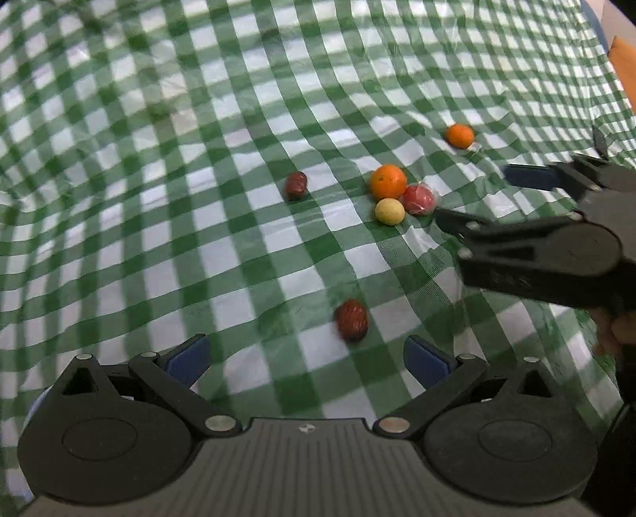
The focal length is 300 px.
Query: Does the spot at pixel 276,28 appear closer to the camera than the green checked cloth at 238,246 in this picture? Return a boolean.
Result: False
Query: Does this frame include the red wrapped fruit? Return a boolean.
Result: True
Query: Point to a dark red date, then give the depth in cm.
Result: 352,320, 21 cm
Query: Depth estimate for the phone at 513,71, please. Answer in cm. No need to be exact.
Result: I can't answer that: there isn't a phone in the photo.
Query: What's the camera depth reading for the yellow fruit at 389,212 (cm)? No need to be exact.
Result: It's 27 cm away.
